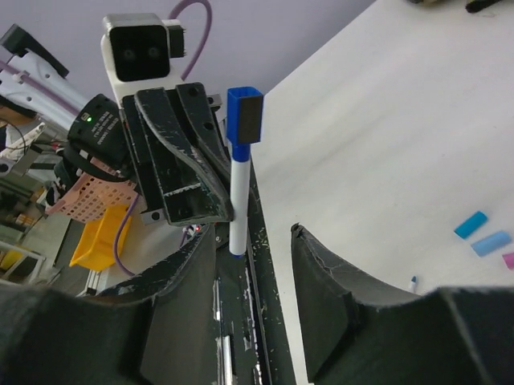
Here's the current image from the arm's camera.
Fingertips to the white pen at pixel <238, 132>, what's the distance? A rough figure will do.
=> That's about 0.05 metres.
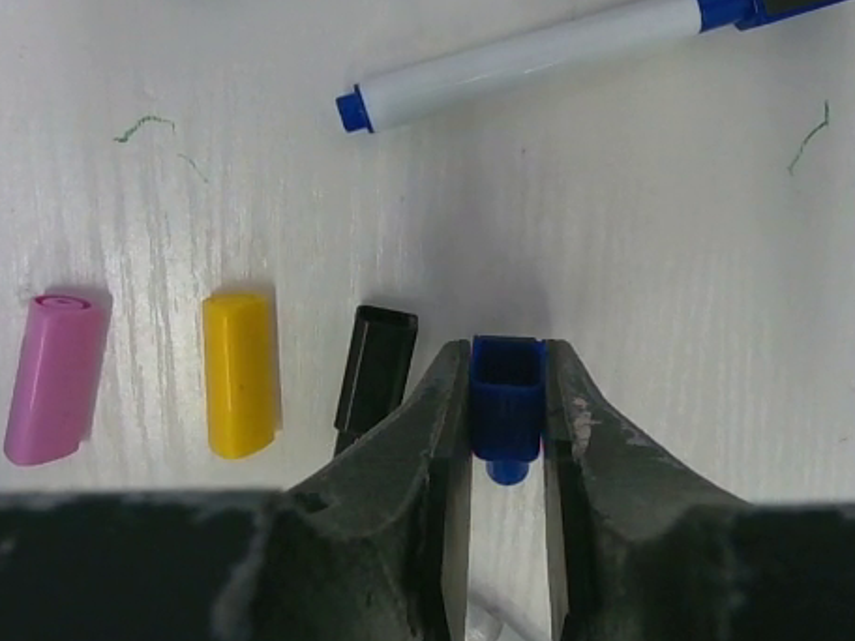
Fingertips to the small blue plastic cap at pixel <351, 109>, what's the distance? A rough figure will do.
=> That's about 0.06 metres.
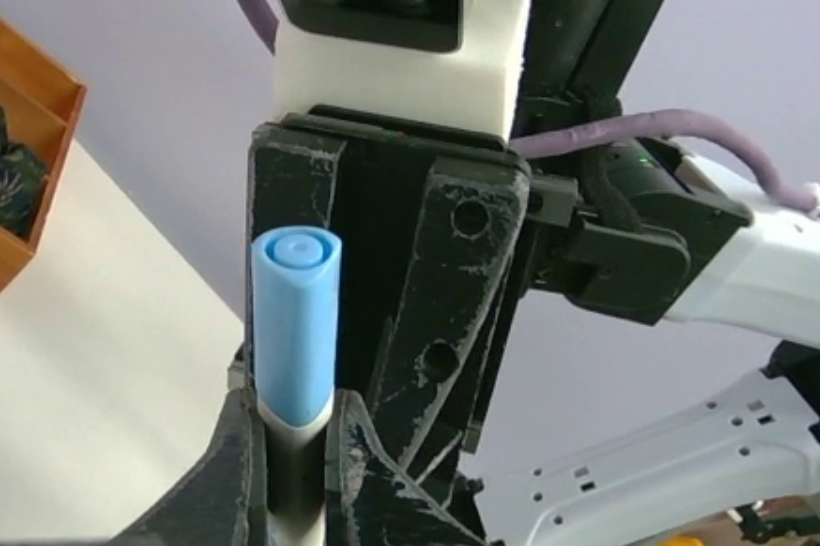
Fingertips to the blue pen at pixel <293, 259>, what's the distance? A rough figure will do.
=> That's about 0.06 metres.
